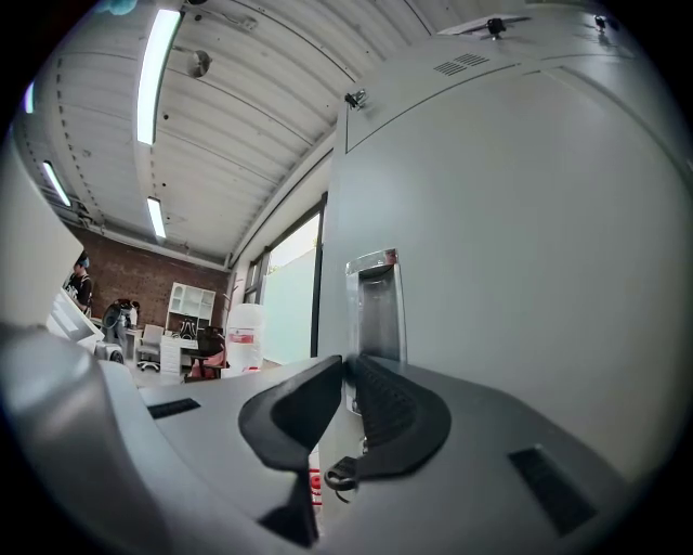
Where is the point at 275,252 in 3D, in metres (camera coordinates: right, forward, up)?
(-1.227, 2.623, 0.412)

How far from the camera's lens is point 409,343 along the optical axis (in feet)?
0.33

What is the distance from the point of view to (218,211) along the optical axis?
215.5 cm

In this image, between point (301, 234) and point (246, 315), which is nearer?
point (246, 315)

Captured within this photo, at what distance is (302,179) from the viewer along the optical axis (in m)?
1.59

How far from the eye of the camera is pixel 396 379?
7.1cm

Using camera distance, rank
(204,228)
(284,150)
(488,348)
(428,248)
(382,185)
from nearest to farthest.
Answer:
(488,348)
(428,248)
(382,185)
(284,150)
(204,228)

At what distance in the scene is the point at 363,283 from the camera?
123mm

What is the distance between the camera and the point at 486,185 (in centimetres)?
7.1

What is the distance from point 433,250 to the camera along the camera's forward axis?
0.10 metres

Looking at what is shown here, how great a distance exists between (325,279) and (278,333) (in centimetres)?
197.2

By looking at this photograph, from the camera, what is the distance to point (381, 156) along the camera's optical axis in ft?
0.47

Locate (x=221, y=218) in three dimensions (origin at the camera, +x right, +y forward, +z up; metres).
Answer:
(-2.169, 2.308, 0.993)

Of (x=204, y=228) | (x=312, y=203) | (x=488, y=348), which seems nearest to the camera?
(x=488, y=348)

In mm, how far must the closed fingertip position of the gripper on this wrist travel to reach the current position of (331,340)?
19

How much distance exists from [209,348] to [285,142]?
302.5 cm

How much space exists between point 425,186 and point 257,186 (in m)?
2.42

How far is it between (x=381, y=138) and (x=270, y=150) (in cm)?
192.7

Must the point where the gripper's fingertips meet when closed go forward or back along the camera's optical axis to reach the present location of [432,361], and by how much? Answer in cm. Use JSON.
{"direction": "back", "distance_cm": 3.0}

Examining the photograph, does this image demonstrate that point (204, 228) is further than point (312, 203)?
Yes

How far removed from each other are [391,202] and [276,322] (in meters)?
2.11

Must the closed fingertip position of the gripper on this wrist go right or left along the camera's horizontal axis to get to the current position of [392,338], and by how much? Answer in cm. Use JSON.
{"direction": "right", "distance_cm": 3.7}

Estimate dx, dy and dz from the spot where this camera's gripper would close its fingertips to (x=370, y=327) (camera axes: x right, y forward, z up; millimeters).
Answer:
(24, 8, 16)

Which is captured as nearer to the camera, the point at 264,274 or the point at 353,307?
the point at 353,307

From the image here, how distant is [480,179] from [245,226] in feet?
10.81

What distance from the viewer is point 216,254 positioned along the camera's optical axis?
10.969ft

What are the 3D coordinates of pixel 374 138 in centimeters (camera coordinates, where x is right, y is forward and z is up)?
(3.2, 16.2, 16.7)
